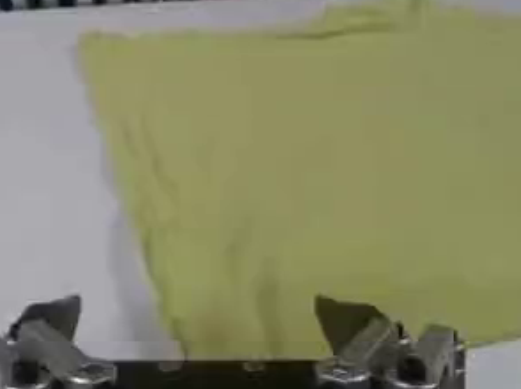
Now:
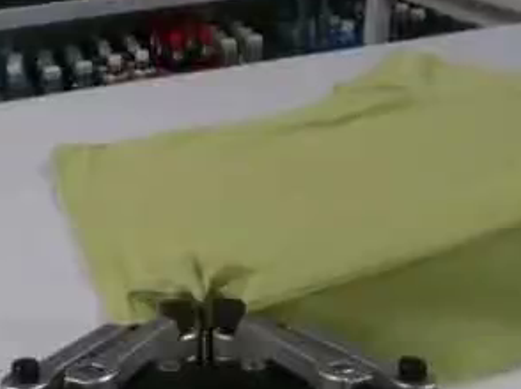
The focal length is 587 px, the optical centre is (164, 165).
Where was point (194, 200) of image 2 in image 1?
[192, 95]
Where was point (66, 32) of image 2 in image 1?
out of view
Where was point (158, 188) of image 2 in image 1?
[163, 84]
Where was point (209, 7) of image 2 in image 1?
out of view
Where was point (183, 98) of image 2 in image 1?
[198, 18]
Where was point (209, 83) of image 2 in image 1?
[224, 9]
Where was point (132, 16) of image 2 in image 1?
out of view
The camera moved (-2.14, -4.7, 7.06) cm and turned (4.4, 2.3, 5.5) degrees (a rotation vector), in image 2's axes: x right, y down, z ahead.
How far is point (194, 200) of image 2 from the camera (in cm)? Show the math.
Match in image 1: (192, 95)
Lens distortion: small
Corrected for the turn = (192, 95) rotated by (-4.4, -2.3, -5.5) degrees = (164, 139)
Shift in y = 139 - 200 = -61 px
Pixels from centre = 139 - 165 = -26 px
Depth = (focal length * move down - pixels from centre * move ahead) / shift = (587 * (-4.7) - (-26) * 7.06) / (-61) = (-2758.9 - (-183.56)) / (-61) = -2575.34 / (-61) = 42.2 cm
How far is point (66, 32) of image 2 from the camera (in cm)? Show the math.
Match in image 1: out of view, so can't triangulate
Depth by eye ~ 151.1 cm
